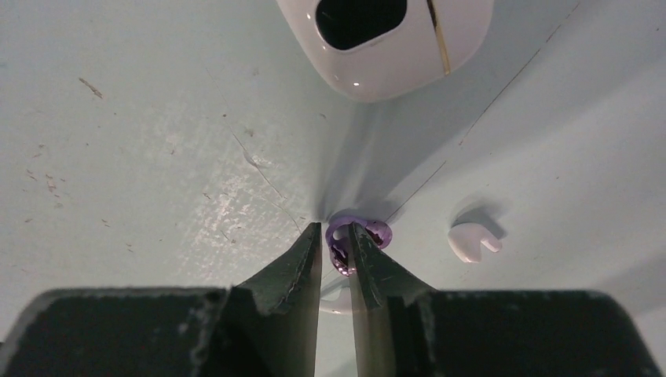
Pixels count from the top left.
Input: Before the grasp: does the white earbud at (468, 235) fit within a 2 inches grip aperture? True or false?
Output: true
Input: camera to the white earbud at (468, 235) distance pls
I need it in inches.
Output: 6.0 inches
